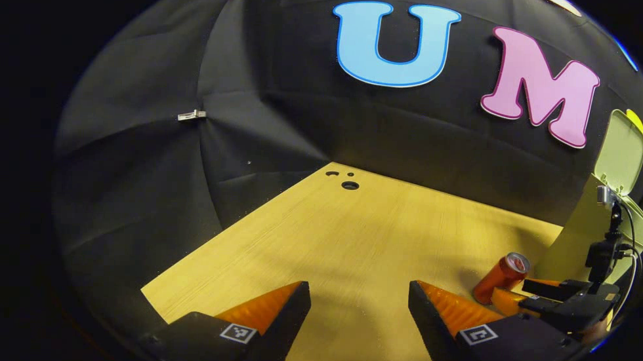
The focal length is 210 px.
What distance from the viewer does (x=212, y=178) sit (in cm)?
72.9

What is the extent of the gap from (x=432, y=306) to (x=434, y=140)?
0.526 meters

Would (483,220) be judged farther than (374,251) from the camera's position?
Yes

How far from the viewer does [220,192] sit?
30.02 inches

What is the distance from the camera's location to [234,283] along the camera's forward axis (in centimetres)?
30.1

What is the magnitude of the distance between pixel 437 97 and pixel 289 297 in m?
0.553

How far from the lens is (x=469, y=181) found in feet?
1.690

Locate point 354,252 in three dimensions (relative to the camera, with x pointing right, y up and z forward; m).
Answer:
(0.062, -0.161, 0.386)

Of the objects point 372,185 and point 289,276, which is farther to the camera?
point 372,185

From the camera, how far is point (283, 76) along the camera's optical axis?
0.613 meters

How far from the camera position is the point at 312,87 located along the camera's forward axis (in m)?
0.591

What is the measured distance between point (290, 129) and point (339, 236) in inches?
18.47

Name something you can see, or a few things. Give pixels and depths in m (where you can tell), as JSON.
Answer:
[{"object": "small clip", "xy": [191, 114], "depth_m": 0.584}, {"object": "green desktop bin", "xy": [619, 167]}]

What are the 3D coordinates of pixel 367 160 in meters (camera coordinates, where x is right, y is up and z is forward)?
(0.145, 0.075, 0.654)

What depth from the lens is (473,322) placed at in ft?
0.214

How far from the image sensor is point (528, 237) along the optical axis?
0.375 metres

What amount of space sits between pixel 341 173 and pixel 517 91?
0.637 metres
